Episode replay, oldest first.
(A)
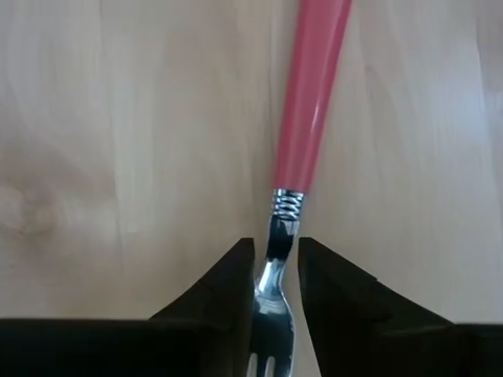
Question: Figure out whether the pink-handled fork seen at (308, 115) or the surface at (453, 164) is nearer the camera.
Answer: the pink-handled fork seen at (308, 115)

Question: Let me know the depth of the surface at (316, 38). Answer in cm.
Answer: 11.6 cm

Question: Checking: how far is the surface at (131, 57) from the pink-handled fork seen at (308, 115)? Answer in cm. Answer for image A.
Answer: 6.7 cm

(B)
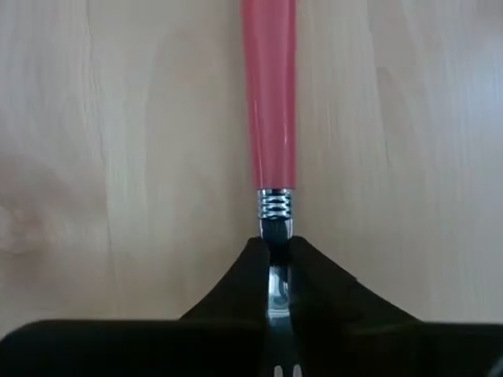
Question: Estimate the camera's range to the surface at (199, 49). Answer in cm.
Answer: 11.3 cm

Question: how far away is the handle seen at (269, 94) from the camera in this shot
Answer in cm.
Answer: 10.5 cm

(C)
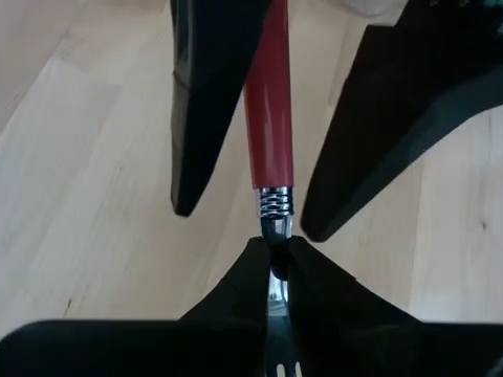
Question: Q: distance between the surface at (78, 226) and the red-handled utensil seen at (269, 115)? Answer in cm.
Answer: 14.0 cm

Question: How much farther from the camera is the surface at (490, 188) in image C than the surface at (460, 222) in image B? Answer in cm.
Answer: 17.7 cm

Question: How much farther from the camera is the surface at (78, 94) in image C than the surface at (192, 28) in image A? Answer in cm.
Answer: 8.4 cm

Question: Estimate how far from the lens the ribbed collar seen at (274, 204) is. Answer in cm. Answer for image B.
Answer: 10.4 cm

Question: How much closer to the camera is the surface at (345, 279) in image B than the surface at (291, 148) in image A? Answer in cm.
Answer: 3.8 cm

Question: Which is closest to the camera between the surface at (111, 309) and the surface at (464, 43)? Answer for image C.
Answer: the surface at (464, 43)

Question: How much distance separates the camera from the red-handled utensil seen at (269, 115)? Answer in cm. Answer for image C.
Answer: 10.3 cm

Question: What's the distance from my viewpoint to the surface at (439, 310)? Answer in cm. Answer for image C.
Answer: 24.6 cm

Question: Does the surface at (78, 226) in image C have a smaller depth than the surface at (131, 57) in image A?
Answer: nope

